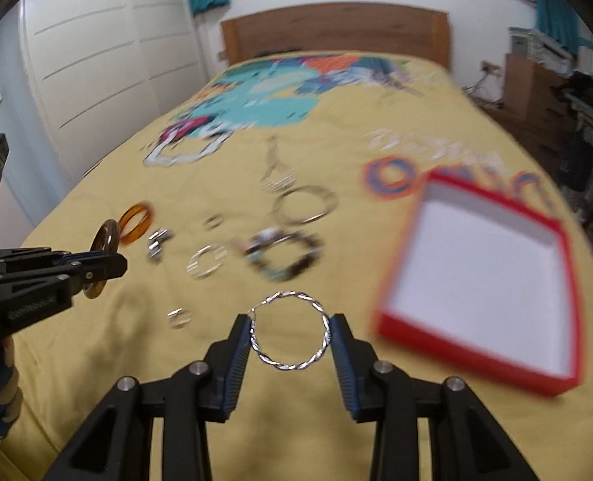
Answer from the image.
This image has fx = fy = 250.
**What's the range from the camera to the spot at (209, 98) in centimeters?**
90.0

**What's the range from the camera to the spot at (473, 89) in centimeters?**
113.2

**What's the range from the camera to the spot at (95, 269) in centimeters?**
12.6

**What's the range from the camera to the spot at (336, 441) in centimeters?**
12.2

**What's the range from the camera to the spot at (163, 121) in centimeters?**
81.2

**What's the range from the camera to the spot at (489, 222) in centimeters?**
22.9

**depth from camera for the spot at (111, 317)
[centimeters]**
21.1

